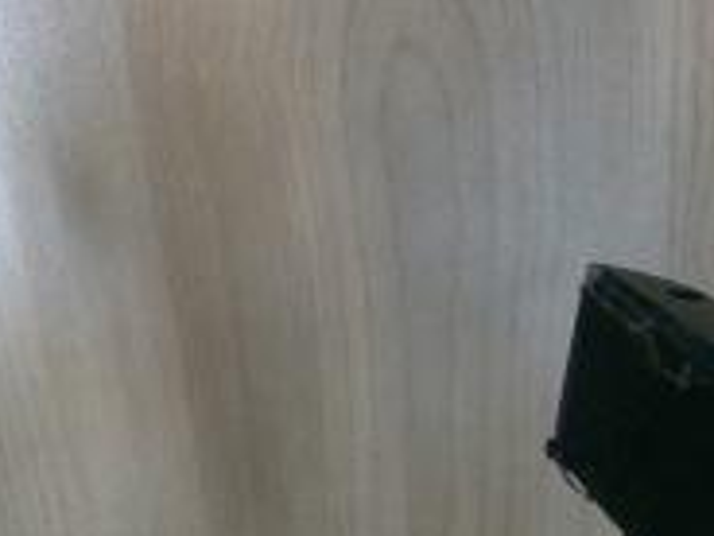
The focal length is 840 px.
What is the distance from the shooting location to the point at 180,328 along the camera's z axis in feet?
0.48

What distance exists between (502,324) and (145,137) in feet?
0.24

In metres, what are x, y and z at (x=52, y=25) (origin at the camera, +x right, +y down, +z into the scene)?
(-0.048, -0.039, 0.128)

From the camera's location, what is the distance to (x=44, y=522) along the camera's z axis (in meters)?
0.15

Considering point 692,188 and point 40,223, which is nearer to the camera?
point 40,223

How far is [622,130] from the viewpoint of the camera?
157 millimetres

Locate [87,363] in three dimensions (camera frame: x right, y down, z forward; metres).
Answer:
(-0.048, 0.017, 0.144)

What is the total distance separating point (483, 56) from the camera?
147mm

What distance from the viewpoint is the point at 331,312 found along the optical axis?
15.3 cm

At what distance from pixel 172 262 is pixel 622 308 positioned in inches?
2.96

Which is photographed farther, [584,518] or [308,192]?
[584,518]

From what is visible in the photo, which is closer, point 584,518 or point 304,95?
point 304,95

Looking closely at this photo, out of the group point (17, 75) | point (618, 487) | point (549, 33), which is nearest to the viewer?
point (618, 487)

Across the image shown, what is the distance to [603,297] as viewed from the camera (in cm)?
9.9

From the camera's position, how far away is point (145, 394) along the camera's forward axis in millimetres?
148

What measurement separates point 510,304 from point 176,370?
61 millimetres

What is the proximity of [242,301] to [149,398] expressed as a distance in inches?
0.97

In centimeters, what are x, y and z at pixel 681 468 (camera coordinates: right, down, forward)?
(3.0, 1.9, 8.8)

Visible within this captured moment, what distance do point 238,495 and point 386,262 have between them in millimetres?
52

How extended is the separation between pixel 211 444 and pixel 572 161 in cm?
8.1

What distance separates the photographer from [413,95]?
5.74 inches

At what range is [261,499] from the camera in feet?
0.53

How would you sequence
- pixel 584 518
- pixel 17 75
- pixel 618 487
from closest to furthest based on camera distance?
1. pixel 618 487
2. pixel 17 75
3. pixel 584 518
